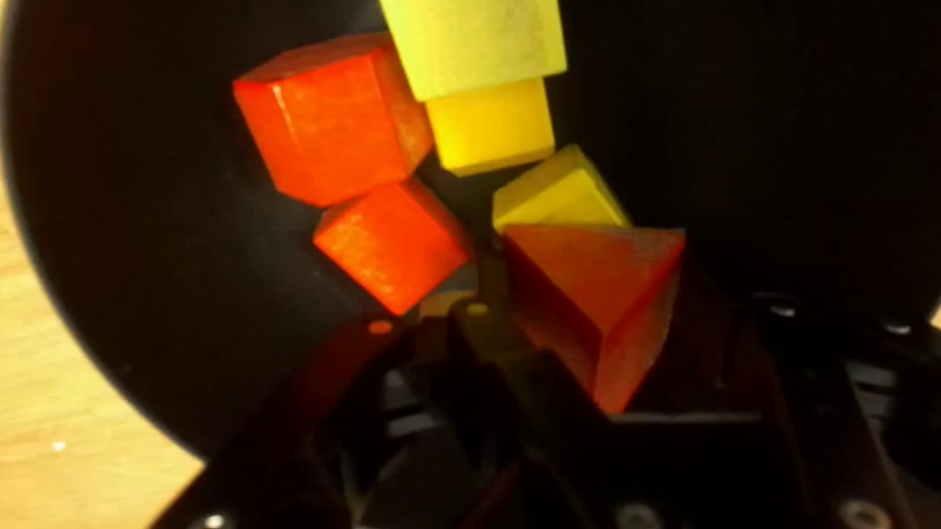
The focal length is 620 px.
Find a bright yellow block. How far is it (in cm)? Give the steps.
Position in the image: (493, 130)
Edges: (435, 140), (550, 117)
Size in the image = sqrt((550 - 435)**2 + (140 - 117)**2) = 117 px
Physical size ~ 2.7 cm
Depth = focal length * physical size / size in the image = 620 * 2.7 / 117 = 14.3 cm
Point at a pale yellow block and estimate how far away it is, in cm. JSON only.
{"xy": [476, 28], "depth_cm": 12.4}
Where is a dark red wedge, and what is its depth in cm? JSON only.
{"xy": [608, 283], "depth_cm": 13.4}
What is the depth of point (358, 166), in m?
0.147
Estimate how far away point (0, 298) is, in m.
0.220
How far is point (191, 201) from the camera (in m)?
0.155
